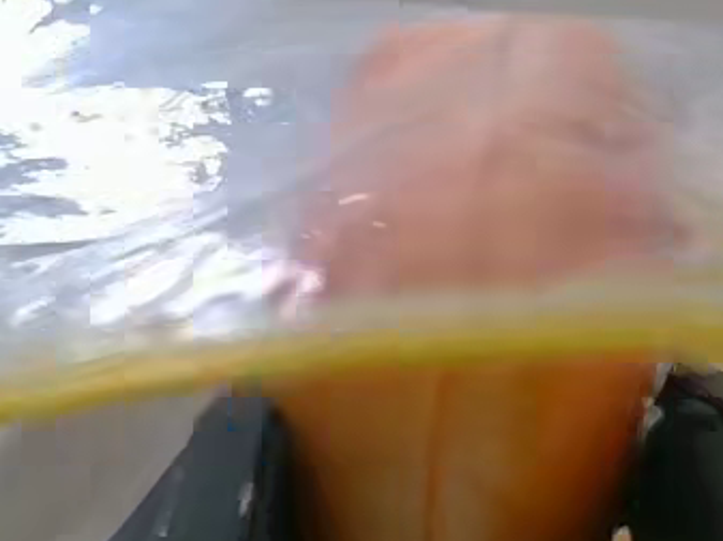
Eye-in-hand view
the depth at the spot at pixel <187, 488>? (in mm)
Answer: The spot at pixel <187, 488> sits about 70 mm away.
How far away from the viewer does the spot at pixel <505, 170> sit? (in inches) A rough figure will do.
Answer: The camera is 3 in from the spot at pixel <505, 170>.
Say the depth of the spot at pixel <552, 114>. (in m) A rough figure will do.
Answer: Looks like 0.09 m.
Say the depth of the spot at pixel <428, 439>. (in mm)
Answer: The spot at pixel <428, 439> sits about 70 mm away.
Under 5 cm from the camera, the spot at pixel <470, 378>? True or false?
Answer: False.
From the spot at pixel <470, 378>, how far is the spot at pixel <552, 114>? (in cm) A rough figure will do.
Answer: Approximately 3 cm.
